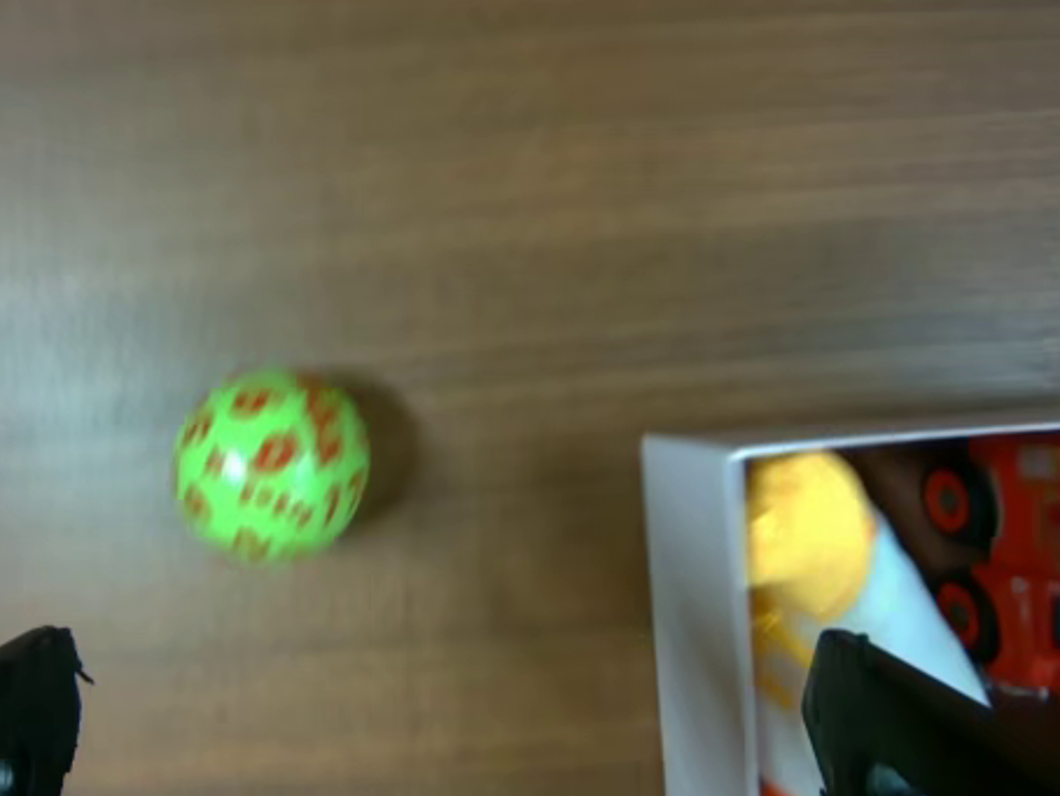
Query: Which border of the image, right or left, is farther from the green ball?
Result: right
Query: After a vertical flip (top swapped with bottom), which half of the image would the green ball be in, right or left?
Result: left
